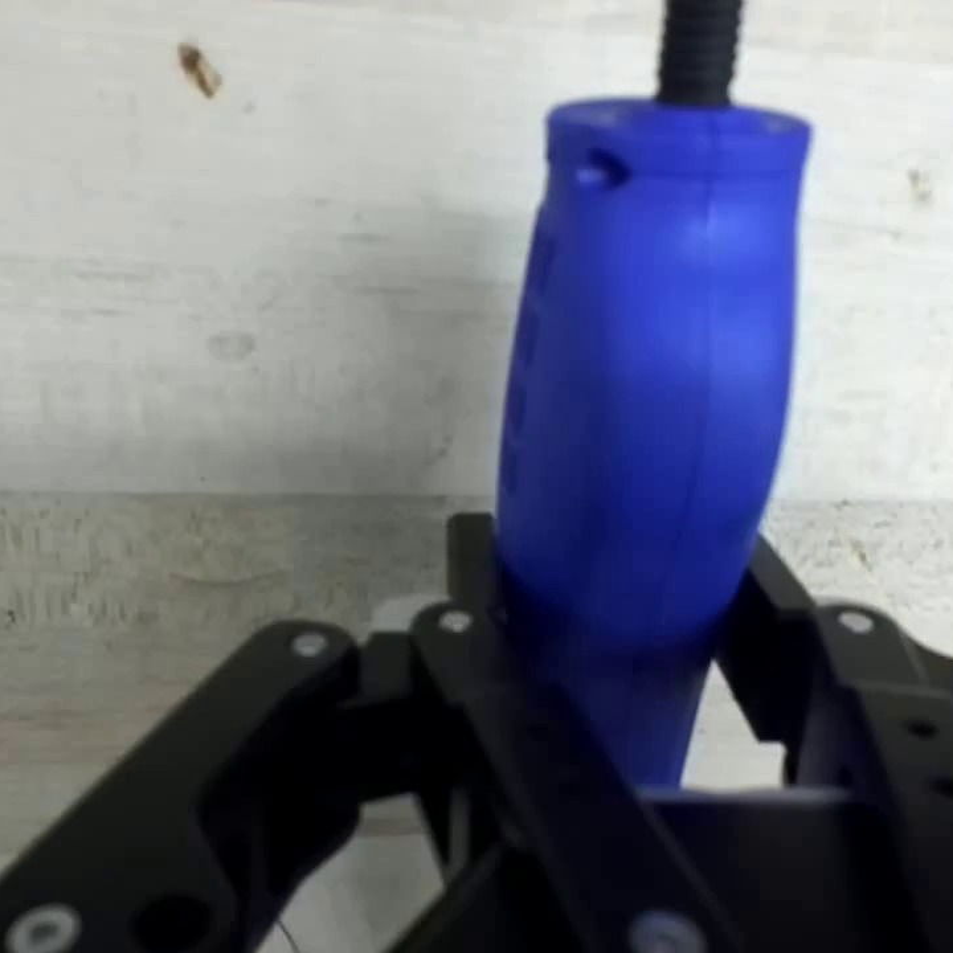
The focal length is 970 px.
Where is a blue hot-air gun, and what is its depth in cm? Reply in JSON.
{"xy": [659, 299], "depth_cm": 11.5}
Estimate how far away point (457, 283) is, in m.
0.190
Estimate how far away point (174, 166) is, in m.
0.174
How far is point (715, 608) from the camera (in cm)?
13.9
